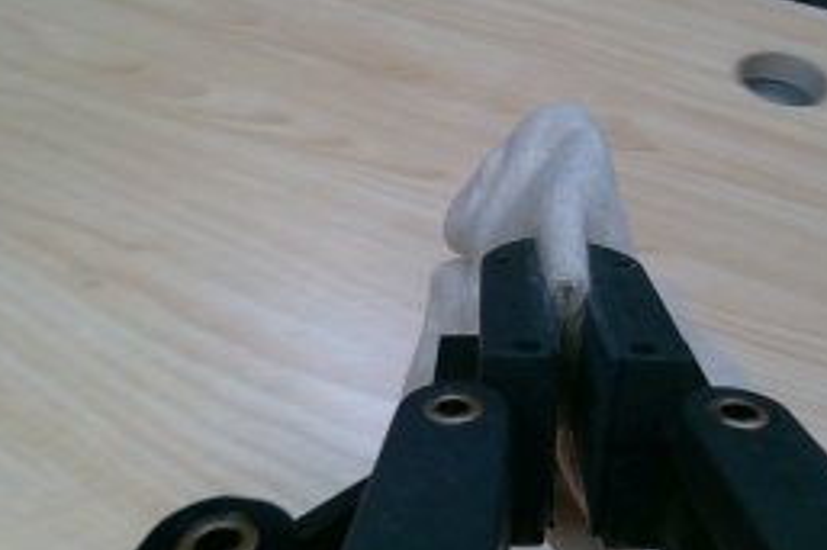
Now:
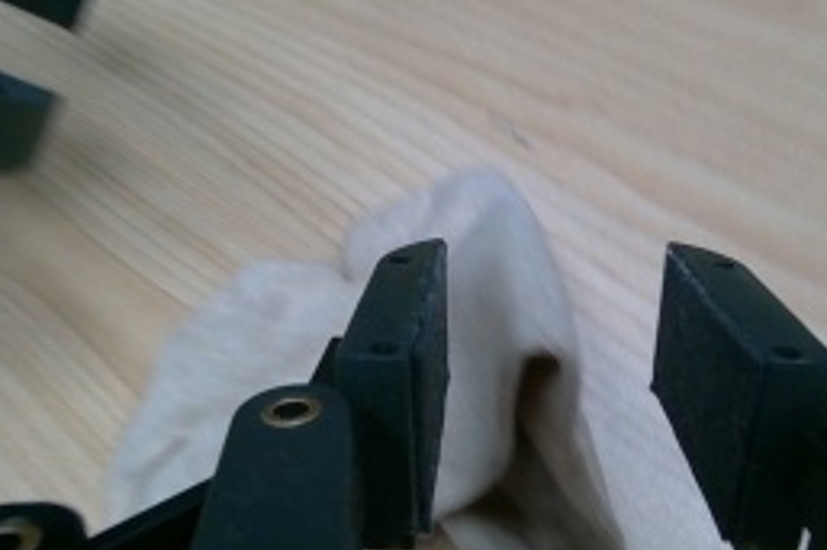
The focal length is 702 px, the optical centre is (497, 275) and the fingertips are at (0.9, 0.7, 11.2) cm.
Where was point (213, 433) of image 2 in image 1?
out of view
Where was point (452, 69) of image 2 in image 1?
[49, 228]
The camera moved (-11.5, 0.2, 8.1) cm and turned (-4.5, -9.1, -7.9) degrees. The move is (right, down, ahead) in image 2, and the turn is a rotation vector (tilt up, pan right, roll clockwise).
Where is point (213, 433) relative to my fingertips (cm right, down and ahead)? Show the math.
Match in image 1: out of view, so can't triangulate
Estimated depth ≈ 14.2 cm
Right of the camera = (x − centre x) × depth ÷ focal length = (213 − 497) × 14.2 ÷ 702 = -5.7 cm
Down from the camera = (y − centre y) × depth ÷ focal length = (433 − 275) × 14.2 ÷ 702 = 3.2 cm
From the fingertips = (right, down, depth) − fingertips = (-5.7, 3.2, 14.2) − (0.9, 0.7, 11.2) = (-6.6, 2.5, 3.0) cm
Would the fingertips close on that exact spot? no
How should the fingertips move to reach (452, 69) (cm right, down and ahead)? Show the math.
Match in image 1: (49, 228)
Lens distortion: small
Corrected for the turn = (49, 228) rotated by (4.5, 9.1, 7.9) degrees = (202, 129)
Disparity in x = 202 − 452 = -250 px
Pixels from centre = 202 − 497 = -295 px
Depth = (focal length × move right − pixels from centre × move ahead) ÷ disparity = (702 × (-11.5) − (-295) × 8.1) ÷ (-250) = (-8073 − (-2389.5)) ÷ (-250) = -5683.5 ÷ (-250) = 22.7 cm
Right of the camera = (x − centre x) × depth ÷ focal length = (452 − 497) × 22.7 ÷ 702 = -1.5 cm
Down from the camera = (y − centre y) × depth ÷ focal length = (69 − 275) × 22.7 ÷ 702 = -6.7 cm
From the fingertips = (right, down, depth) − fingertips = (-1.5, -6.7, 22.7) − (0.9, 0.7, 11.2) = (-2.4, -7.4, 11.5) cm
Would the fingertips close on that exact spot? no
